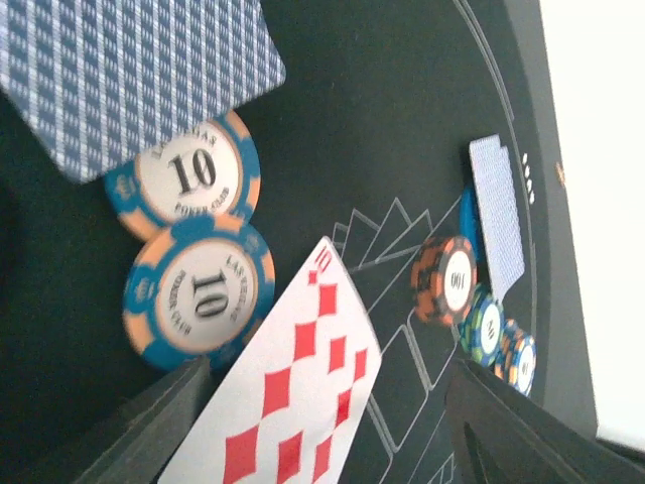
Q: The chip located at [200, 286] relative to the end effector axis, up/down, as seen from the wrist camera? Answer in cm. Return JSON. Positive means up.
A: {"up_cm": 2.2}
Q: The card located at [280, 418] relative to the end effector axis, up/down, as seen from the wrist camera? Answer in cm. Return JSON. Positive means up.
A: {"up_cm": -2.5}
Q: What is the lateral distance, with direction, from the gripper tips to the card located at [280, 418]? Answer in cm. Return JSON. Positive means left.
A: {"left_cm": 1.4}
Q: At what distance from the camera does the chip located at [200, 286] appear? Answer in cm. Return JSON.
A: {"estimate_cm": 9.3}
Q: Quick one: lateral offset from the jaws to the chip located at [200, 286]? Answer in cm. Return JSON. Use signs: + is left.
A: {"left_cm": 3.1}
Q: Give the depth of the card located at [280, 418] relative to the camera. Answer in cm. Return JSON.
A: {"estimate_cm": 11.5}
